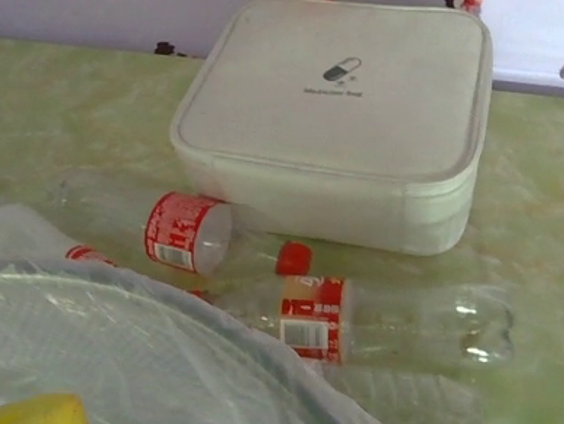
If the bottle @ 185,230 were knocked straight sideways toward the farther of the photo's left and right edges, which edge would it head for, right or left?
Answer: Right
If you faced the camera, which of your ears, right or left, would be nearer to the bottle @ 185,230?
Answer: Right
